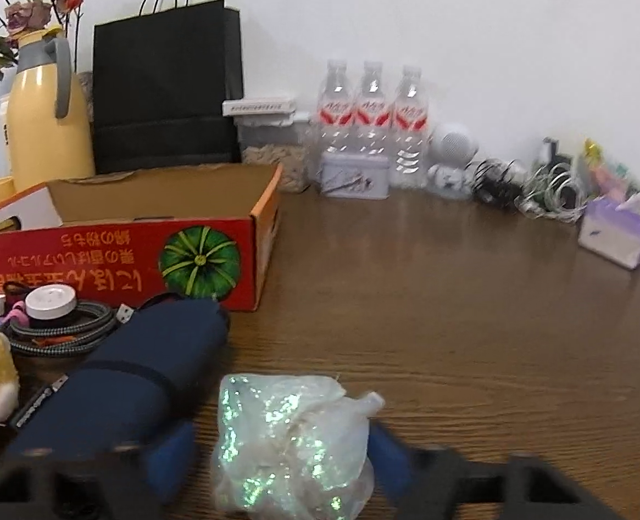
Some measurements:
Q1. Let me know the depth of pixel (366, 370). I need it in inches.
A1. Approximately 9.2 in

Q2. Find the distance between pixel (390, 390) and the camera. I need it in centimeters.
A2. Approximately 21.7 cm

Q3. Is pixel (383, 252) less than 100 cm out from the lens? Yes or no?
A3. Yes

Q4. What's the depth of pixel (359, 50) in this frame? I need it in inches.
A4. Approximately 26.0 in

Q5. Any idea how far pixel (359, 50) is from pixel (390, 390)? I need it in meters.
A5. Approximately 0.631 m

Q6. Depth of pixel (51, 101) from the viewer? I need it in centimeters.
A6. Approximately 47.3 cm

